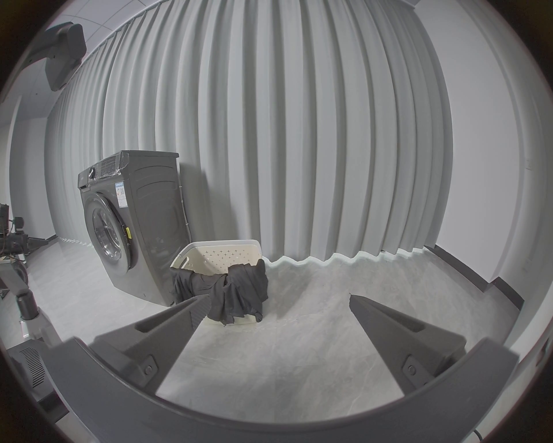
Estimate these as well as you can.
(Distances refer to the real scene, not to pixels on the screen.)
From the point at [224, 264], how far is the point at [186, 144]? Answer in a sentence. Answer: Measured point to point, the point at [224, 264] and the point at [186, 144] are 83.5 cm apart.
From the point at [174, 221], how far is the point at [286, 242]? Answer in a sentence. Answer: Measured point to point, the point at [174, 221] and the point at [286, 242] are 78.2 cm apart.
From the point at [265, 165], how far is the point at [326, 183]? Answer in a sentence. Answer: Measured point to point, the point at [265, 165] and the point at [326, 183] are 41.9 cm apart.
Which of these two is further from the camera: the point at [286, 242], the point at [265, 165]? Answer in a sentence. Answer: For the point at [286, 242] versus the point at [265, 165], the deeper object is the point at [286, 242].
